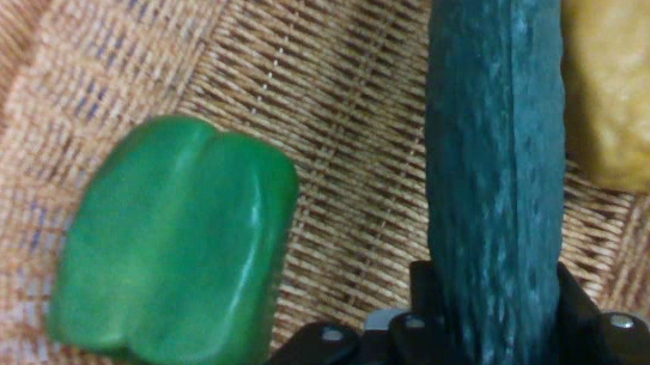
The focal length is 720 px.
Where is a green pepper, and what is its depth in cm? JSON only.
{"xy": [176, 249], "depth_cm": 20.4}
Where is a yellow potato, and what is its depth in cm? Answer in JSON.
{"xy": [649, 59], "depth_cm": 22.7}
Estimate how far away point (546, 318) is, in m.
0.15
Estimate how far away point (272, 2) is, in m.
0.28
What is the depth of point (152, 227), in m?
0.20
